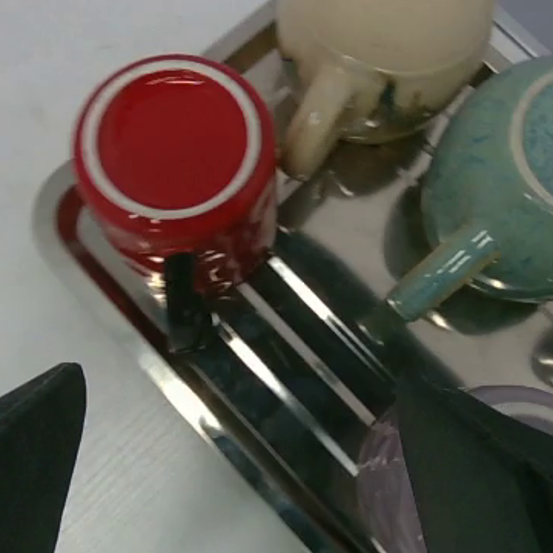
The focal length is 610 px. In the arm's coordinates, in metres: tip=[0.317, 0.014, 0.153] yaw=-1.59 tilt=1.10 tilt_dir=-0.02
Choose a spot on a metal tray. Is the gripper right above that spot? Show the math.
Metal tray: pixel (271, 493)
Where the gripper would land: (243, 415)
Offset right in the picture ≈ 0.013 m
Offset up in the picture ≈ -0.038 m
Picture right, in the arm's axes = (cos(yaw), sin(yaw)) = (cos(-1.59), sin(-1.59)) = (-0.019, -1.000)
Picture up, in the arm's axes = (-sin(yaw), cos(yaw)) = (1.000, -0.019)
Move = offset right * picture right + offset up * picture up = 0.013 * (-0.019, -1.000) + (-0.038) * (1.000, -0.019) = (-0.038, -0.012) m
Target = tip + move = (0.317, 0.014) + (-0.038, -0.012) = (0.279, 0.002) m
Length of the move = sqrt((-0.038)^2 + (-0.012)^2) = 0.040 m
Lined up (within 0.02 m)? 0.040 >= 0.02, so no
